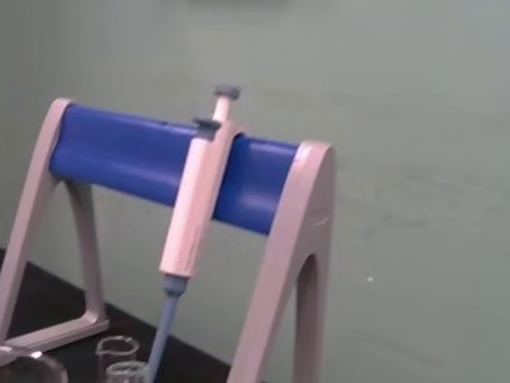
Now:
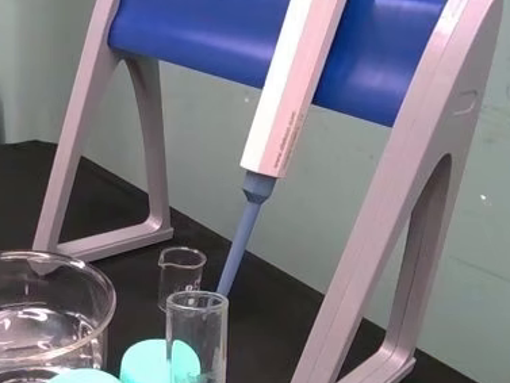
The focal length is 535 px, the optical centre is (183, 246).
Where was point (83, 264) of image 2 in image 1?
[38, 354]
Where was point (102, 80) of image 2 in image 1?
[44, 198]
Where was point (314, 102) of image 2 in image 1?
[213, 218]
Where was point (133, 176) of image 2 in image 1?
[71, 277]
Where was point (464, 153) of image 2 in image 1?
[326, 252]
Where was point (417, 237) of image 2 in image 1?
[303, 317]
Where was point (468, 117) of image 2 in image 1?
[324, 226]
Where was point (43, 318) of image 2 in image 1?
out of view
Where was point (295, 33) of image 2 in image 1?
[195, 170]
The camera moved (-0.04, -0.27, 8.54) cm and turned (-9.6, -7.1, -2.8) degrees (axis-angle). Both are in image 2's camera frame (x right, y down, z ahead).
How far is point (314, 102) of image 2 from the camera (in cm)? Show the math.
Match in image 1: (213, 218)
Lens distortion: small
With the camera's turn undone = (213, 218) rotated by (9.6, 7.1, 2.8) degrees = (286, 128)
Shift in x = 286 - 314 = -28 px
Pixels from centre = 286 - 183 = 103 px
Depth = (focal length * move right - pixels from centre * move ahead) / shift = (535 * (-0.04) - 103 * 8.54) / (-28) = (-21.4 - 879.62) / (-28) = -901.02 / (-28) = 32.2 cm
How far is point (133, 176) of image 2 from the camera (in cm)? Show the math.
Match in image 1: (71, 277)
Lens distortion: small
With the camera's turn undone = (71, 277) rotated by (9.6, 7.1, 2.8) degrees = (139, 183)
Shift in y = 183 - 176 = 7 px, too small to triangulate
Estimated depth ≈ 120.2 cm
